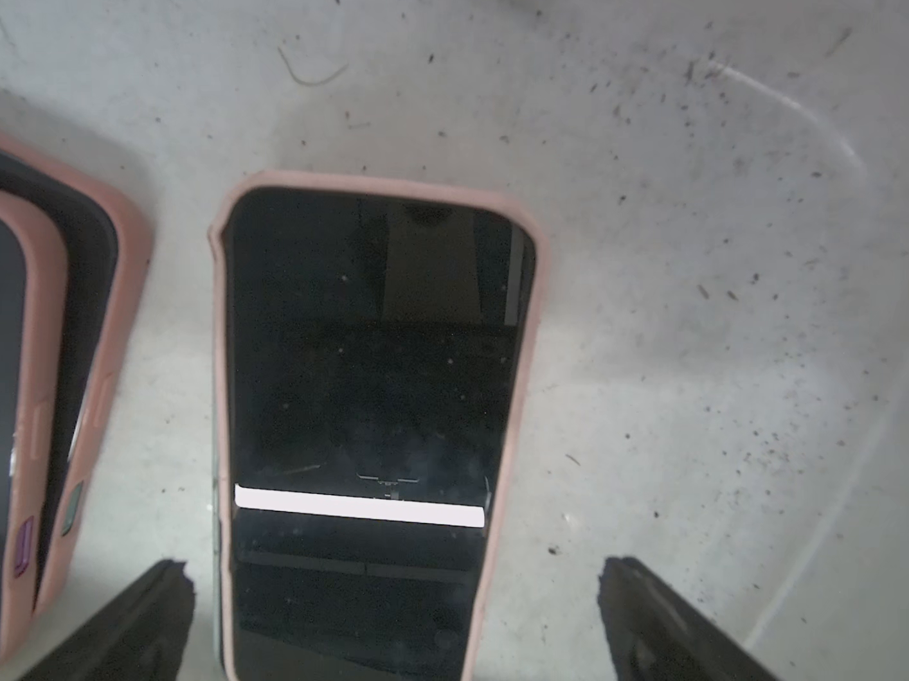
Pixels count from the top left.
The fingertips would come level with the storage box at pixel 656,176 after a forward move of 0.050 meters.
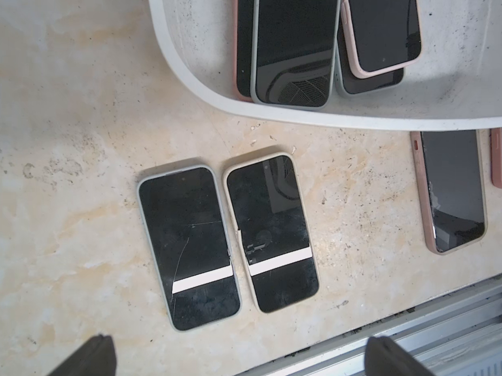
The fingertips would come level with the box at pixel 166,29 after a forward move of 0.131 meters.
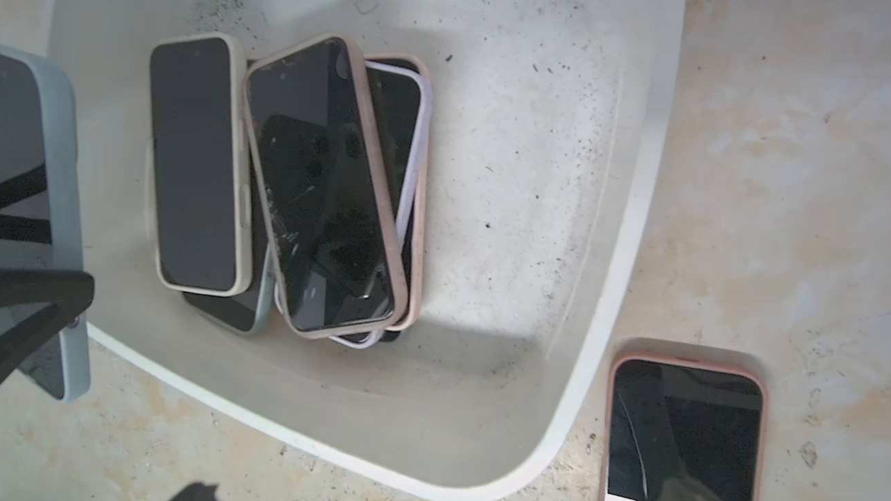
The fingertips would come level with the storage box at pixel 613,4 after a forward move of 0.197 meters.
